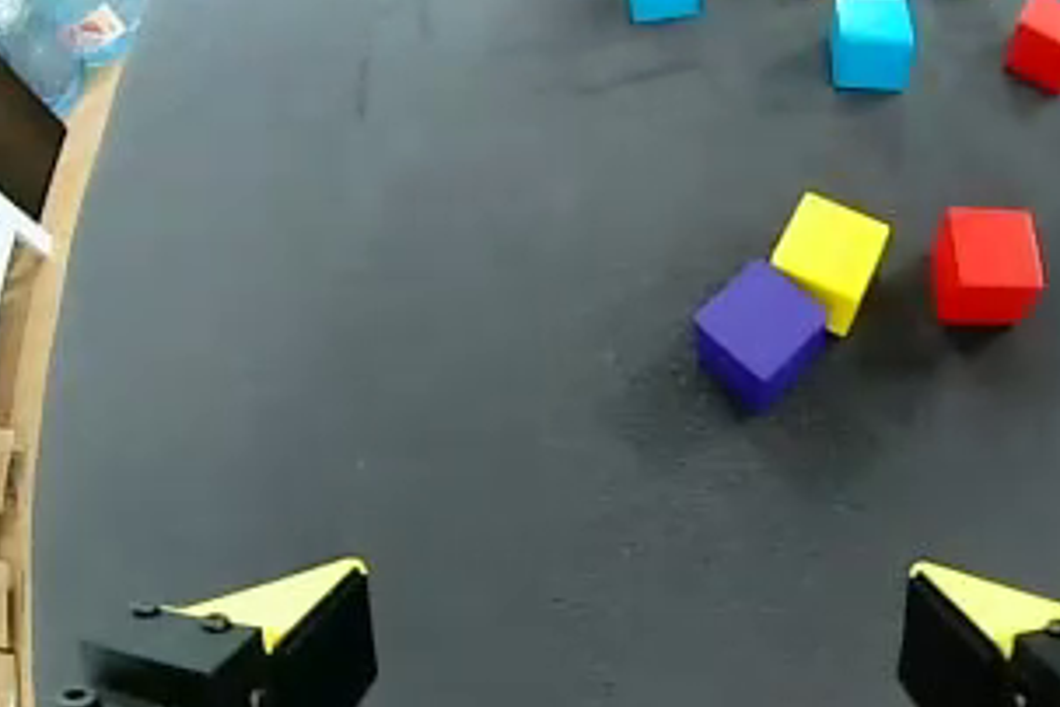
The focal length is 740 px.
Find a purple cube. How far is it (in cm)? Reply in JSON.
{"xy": [760, 327], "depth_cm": 21.8}
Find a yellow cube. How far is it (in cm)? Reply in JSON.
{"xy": [830, 246], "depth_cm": 22.7}
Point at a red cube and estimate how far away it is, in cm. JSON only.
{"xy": [988, 264], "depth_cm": 21.8}
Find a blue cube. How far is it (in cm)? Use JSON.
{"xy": [869, 47], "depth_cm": 26.9}
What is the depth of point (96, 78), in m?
1.594
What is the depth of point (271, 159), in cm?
31.4
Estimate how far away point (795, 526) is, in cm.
21.9
